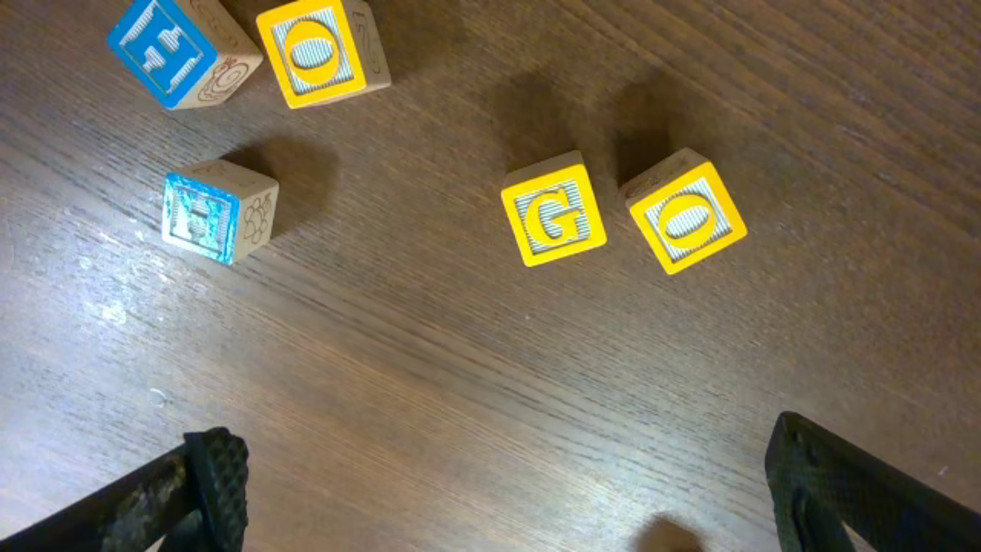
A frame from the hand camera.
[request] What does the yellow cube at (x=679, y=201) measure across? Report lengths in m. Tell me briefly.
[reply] In reality, the yellow cube at (x=679, y=201) is 0.030 metres wide.
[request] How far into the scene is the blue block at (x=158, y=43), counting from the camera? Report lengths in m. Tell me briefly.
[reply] The estimated depth of the blue block at (x=158, y=43) from the camera is 0.167 metres.
